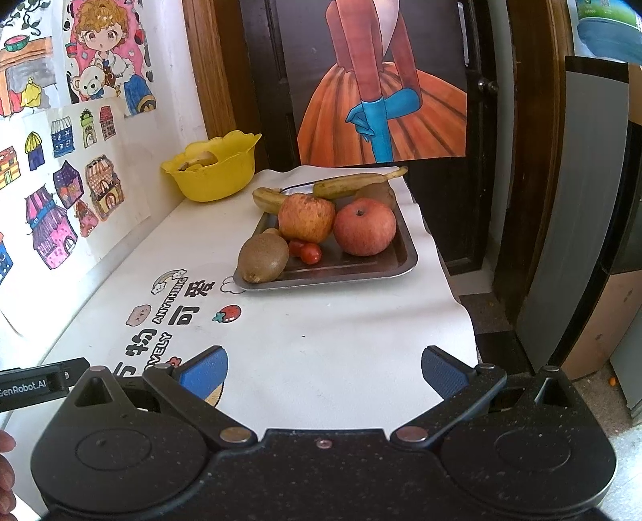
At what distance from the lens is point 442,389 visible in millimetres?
104

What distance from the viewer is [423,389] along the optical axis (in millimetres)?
205

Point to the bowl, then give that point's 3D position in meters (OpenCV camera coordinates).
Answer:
[216, 176], at (-0.206, -0.191, 0.528)

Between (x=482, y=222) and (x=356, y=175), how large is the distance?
95.6 centimetres

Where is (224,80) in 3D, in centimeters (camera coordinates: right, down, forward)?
(-23.5, -46.0, 56.8)

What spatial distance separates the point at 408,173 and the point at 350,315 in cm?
85.4

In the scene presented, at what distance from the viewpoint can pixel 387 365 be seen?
8.97 inches

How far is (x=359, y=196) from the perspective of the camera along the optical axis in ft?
1.26

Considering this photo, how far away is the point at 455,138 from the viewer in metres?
0.92

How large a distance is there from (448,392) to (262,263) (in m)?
0.25

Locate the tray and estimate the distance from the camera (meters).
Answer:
(361, 273), 0.324 meters

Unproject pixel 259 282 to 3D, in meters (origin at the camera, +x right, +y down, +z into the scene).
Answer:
(-0.070, 0.007, 0.318)

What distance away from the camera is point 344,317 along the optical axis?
0.28 meters

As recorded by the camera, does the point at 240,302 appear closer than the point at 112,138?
Yes

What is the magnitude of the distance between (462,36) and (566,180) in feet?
1.97

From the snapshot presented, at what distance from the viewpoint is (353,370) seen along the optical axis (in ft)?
0.75

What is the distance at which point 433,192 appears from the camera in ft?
3.40

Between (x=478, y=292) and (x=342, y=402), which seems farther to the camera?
(x=478, y=292)

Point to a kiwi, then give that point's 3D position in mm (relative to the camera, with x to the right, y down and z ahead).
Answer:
(263, 258), at (-65, -18, 314)

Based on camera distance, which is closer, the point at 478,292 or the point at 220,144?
the point at 220,144
